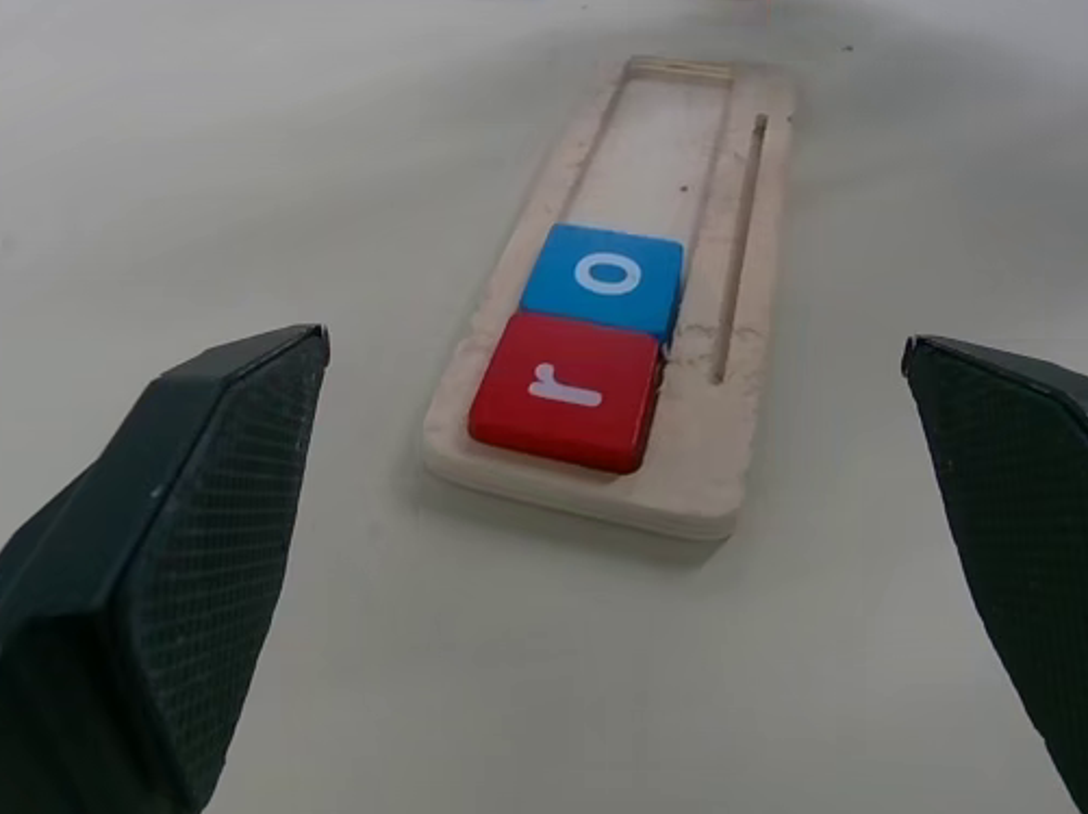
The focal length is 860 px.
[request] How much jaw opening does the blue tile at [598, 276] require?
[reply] Approx. 2.8 cm.
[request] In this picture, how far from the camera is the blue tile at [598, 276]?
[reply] Approx. 16.8 cm.
